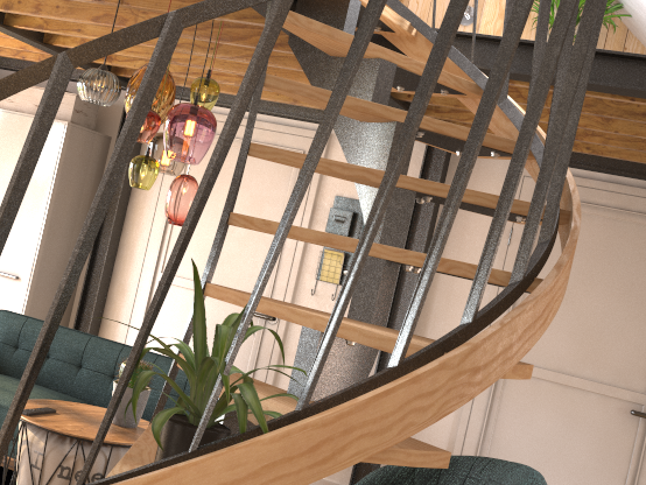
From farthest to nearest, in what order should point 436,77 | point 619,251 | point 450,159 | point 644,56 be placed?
1. point 450,159
2. point 619,251
3. point 644,56
4. point 436,77

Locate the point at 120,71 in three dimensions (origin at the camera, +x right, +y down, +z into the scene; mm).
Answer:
(-1357, -1146, 6852)

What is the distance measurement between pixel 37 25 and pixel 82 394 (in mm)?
2074

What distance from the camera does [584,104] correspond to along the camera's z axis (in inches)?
184

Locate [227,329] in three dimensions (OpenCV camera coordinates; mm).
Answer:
(-208, 190, 2250)

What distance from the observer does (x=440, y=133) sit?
3.47 metres

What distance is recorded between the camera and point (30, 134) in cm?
221

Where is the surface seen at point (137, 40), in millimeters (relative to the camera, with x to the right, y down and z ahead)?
(-399, -434, 2193)

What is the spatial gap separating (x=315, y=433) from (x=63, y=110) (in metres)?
5.28

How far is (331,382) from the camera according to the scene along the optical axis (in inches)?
112

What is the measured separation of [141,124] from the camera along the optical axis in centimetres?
220

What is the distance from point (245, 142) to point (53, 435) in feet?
5.18

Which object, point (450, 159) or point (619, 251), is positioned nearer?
point (619, 251)

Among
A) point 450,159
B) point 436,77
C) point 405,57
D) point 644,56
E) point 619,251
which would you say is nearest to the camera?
point 436,77

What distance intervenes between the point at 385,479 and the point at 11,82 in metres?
2.24

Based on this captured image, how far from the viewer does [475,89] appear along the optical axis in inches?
153

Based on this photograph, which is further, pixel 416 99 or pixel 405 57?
pixel 405 57

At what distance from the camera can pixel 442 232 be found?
2.43 metres

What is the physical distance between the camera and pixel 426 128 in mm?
3440

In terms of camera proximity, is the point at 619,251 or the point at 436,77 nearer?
the point at 436,77

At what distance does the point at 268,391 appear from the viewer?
278 cm

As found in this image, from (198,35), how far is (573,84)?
8.22ft

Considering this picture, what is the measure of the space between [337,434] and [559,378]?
13.9ft
